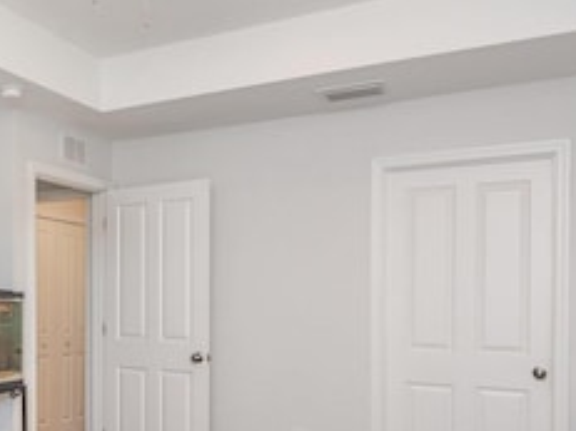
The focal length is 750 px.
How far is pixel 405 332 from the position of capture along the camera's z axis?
437 cm

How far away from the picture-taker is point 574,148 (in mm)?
4174

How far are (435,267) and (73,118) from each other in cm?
219

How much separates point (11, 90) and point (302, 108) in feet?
5.40

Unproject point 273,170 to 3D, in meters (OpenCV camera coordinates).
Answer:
(-0.12, -0.26, 4.65)

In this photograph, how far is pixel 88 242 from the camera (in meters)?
4.97

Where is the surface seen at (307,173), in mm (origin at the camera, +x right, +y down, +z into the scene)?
(78, -235, 4582)

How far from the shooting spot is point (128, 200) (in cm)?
484

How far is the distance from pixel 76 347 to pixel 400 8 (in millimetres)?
3708

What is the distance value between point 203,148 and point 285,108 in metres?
0.66

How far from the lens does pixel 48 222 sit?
19.2 feet

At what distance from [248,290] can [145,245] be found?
2.39 ft

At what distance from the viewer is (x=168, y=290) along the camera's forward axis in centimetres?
467

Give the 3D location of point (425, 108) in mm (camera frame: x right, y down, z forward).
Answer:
(674, -553, 4409)

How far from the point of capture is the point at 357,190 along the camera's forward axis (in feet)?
14.7

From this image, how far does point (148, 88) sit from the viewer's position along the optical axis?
13.6 ft

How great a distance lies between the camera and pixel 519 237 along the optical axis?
4255mm

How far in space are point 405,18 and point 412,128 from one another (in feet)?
2.73
